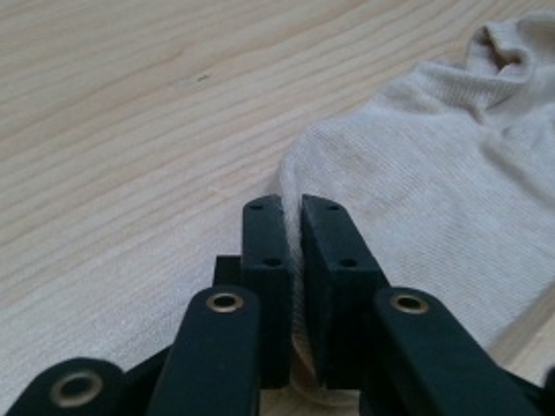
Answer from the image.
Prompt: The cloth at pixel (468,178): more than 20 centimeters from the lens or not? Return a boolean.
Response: false

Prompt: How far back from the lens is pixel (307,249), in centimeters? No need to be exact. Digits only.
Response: 10

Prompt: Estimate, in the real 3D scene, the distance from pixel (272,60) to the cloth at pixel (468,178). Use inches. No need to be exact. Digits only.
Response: 4

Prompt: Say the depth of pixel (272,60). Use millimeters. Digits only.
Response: 202

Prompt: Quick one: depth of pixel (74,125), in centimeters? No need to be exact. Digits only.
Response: 16

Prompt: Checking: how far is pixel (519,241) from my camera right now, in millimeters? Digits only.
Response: 128

